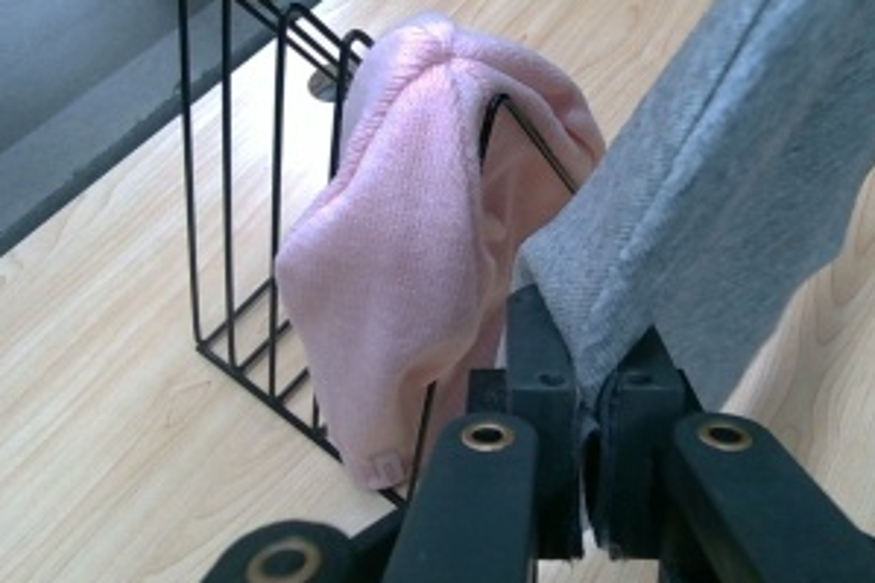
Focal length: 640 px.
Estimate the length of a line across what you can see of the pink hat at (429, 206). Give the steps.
Physical span: about 15.0 cm
Edge pixels: (322, 407), (516, 46)
Span in the image = sqrt((516 - 322)^2 + (407 - 46)^2) = 410 px
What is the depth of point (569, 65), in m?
0.48
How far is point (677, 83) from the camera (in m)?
0.09
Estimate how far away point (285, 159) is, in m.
0.44
